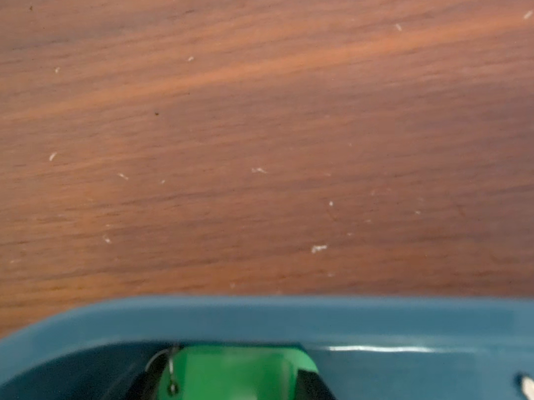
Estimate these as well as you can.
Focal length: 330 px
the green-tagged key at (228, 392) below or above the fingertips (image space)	below
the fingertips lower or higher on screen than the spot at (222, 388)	higher
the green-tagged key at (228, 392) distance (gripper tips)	1.6 cm
